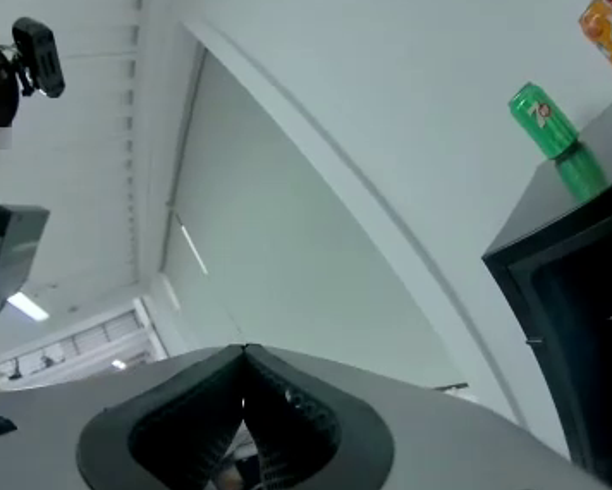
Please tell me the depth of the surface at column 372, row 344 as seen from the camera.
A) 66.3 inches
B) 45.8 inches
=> B
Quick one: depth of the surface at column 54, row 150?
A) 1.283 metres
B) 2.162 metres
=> A
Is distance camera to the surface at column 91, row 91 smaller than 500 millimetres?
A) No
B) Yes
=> A
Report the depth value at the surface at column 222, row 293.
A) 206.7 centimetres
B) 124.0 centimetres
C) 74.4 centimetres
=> A
